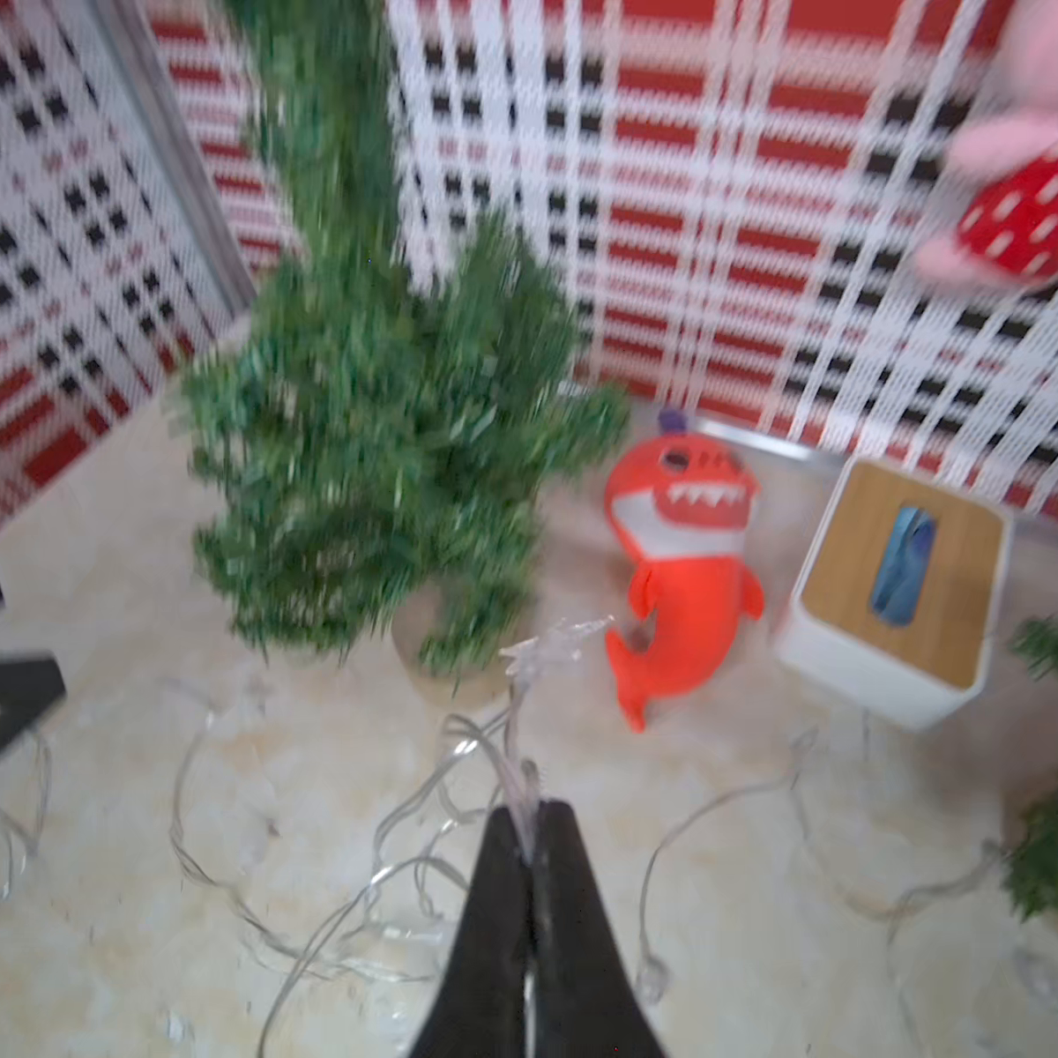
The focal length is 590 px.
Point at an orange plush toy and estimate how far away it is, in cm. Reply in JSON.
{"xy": [681, 490], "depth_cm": 44.7}
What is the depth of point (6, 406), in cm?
59.3
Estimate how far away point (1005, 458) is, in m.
0.556
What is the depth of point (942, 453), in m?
0.580
